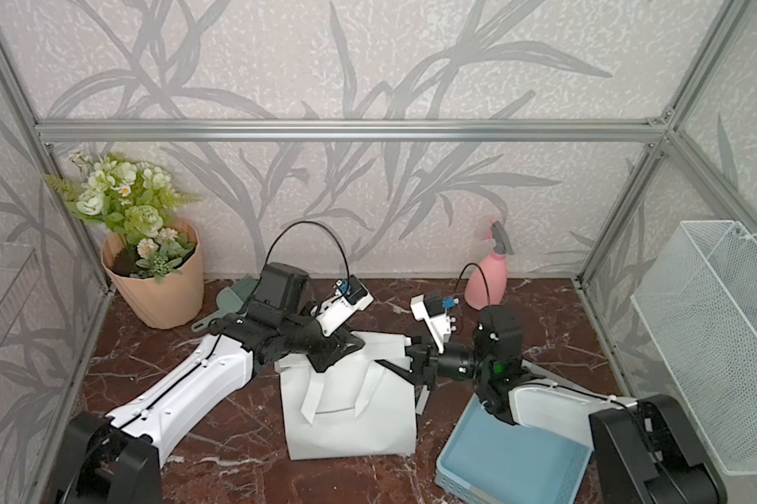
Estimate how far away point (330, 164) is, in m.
1.05
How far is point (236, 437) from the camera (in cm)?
96.9
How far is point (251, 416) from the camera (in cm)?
99.4
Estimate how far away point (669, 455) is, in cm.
53.6
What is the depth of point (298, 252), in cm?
122.3
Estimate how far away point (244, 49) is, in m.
0.87
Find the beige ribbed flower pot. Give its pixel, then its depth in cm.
(167, 301), 104.9 cm
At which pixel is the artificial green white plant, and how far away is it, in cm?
(137, 197), 96.0 cm
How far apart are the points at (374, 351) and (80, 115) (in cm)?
70.7
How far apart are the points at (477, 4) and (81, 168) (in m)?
0.75
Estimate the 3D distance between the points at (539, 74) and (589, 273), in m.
0.54
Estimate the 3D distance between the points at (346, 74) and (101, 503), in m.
0.79
